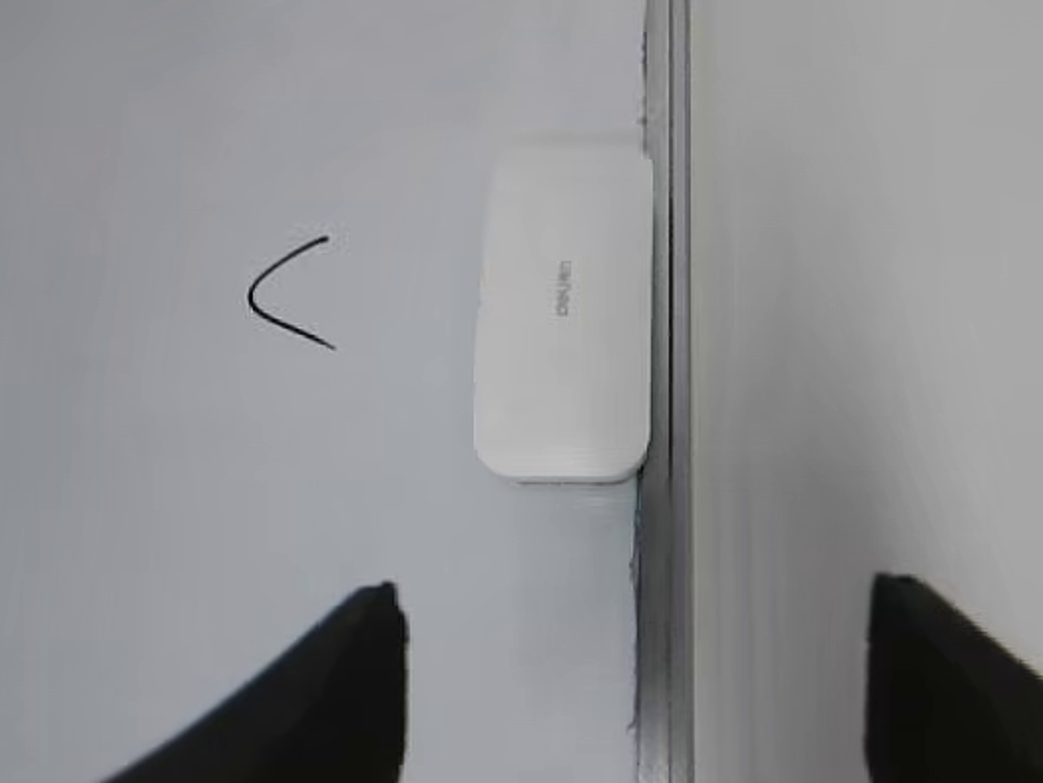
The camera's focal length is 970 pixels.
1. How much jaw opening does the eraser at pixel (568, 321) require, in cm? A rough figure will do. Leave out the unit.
6
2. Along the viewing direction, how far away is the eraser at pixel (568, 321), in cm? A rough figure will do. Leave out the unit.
35
